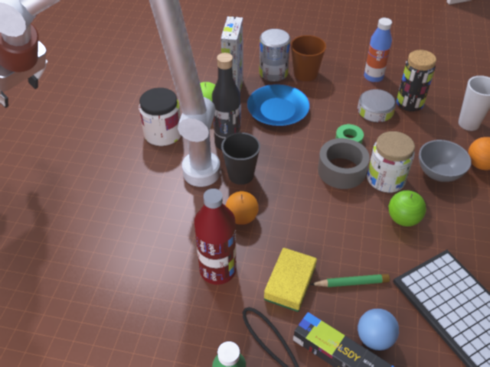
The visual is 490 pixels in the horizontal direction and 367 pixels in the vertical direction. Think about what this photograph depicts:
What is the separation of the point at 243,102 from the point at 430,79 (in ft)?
1.426

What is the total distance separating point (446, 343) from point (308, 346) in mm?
236

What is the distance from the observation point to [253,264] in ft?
3.493

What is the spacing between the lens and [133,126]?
1.318m

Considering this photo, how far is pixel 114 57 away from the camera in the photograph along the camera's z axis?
1.495m

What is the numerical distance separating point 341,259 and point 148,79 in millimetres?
693

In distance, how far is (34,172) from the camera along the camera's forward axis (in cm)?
122.3

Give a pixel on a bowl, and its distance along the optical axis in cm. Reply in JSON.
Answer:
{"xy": [444, 160], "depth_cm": 123.4}

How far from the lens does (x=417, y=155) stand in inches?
49.36

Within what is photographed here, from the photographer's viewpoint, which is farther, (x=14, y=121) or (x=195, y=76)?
(x=14, y=121)

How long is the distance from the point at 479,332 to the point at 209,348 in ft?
1.497

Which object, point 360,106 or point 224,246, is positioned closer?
point 224,246

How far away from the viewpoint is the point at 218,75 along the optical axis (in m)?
1.134

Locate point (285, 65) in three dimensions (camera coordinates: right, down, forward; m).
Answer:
(0.099, -0.292, 1.397)

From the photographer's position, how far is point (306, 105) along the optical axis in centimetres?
133.8

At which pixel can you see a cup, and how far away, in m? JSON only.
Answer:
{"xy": [475, 103], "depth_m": 1.242}

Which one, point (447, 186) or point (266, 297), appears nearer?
point (266, 297)

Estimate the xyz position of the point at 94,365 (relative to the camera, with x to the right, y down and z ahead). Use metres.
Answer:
(-0.248, 0.301, 0.935)

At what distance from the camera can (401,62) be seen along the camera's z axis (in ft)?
4.852
